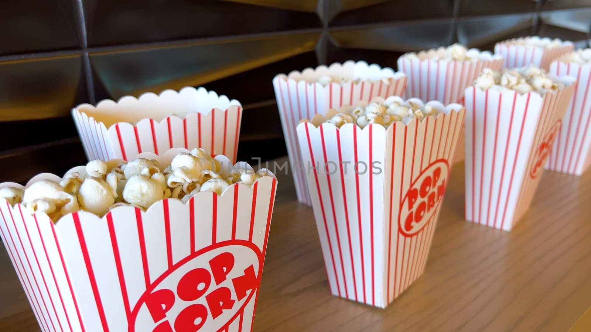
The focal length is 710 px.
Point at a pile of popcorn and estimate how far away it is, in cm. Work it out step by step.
Pixel: (382, 113)
Edge pixels: (325, 121), (436, 110)
Size in the image = sqrt((436 - 325)**2 + (121 - 110)**2) = 112 px
Actual size ~ 10.0 cm
Distance = focal length * actual size / size in the image = 710 * 10.0 / 112 = 63.4 cm
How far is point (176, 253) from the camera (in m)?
0.48
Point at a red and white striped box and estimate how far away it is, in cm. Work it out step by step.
Pixel: (379, 198)
Edge pixels: (354, 299), (400, 99)
Size in the image = sqrt((400 - 354)**2 + (299 - 99)**2) = 205 px
Actual size ~ 18.0 cm
Distance = focal length * actual size / size in the image = 710 * 18.0 / 205 = 62.3 cm
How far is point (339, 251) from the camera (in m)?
0.64
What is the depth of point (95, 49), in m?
0.70
